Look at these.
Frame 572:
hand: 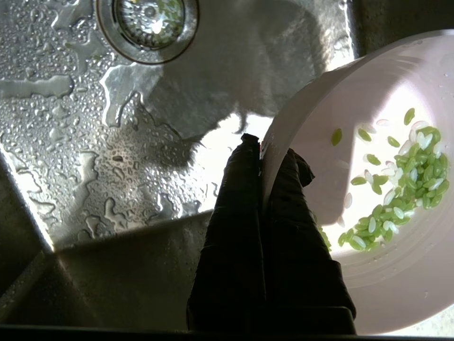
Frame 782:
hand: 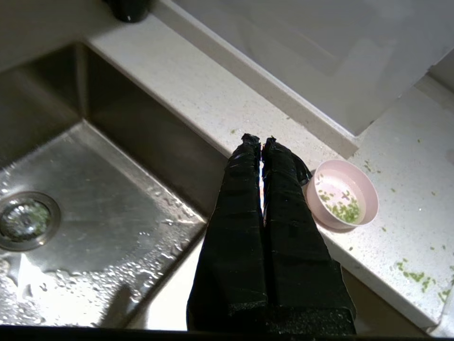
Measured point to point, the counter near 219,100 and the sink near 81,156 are 0.330 m apart.
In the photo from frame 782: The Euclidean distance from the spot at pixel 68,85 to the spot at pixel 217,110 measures 0.305 m.
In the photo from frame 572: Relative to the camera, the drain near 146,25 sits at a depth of 0.379 m.
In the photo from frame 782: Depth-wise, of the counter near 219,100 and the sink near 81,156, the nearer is the counter.
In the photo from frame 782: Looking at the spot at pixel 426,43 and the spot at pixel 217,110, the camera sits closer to the spot at pixel 426,43.
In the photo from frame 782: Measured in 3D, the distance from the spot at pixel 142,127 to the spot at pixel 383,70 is 0.447 m.
